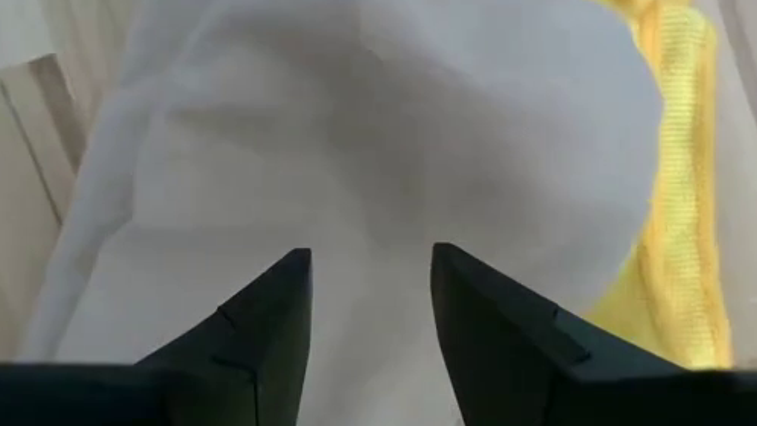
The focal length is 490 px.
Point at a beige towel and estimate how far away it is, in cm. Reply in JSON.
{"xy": [373, 233], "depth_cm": 16.0}
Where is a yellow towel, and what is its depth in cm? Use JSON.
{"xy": [677, 136], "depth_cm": 17.1}
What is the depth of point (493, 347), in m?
0.075
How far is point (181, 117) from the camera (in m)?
0.160
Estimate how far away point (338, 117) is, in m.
0.158
